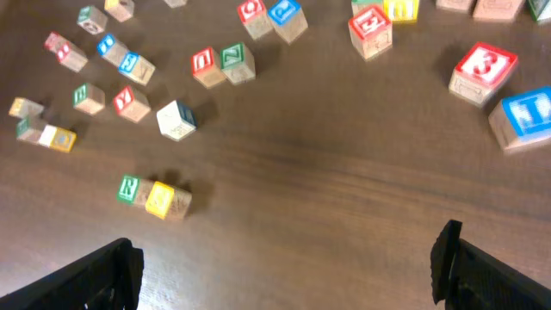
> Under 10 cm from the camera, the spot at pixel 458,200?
no
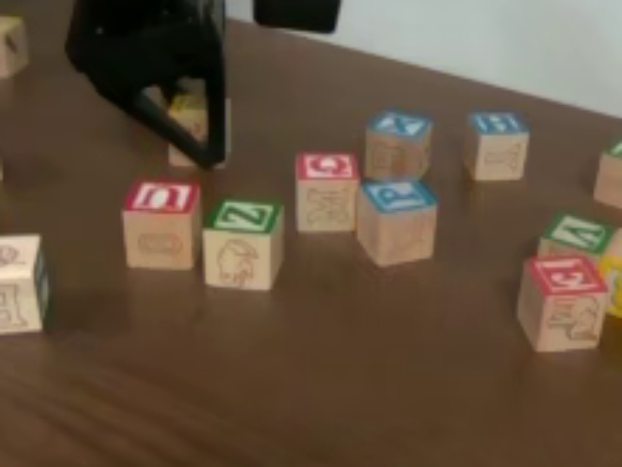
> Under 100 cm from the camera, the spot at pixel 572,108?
yes
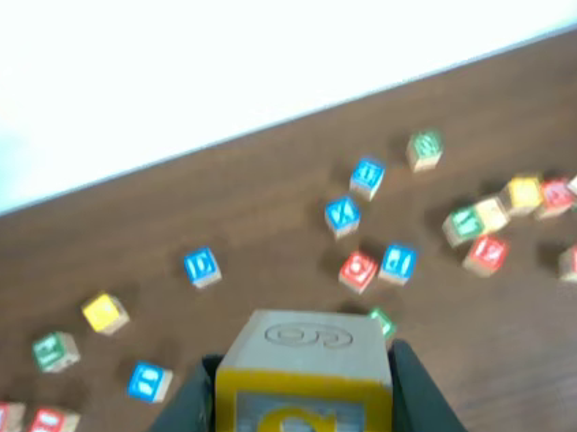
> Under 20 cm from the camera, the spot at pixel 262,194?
no
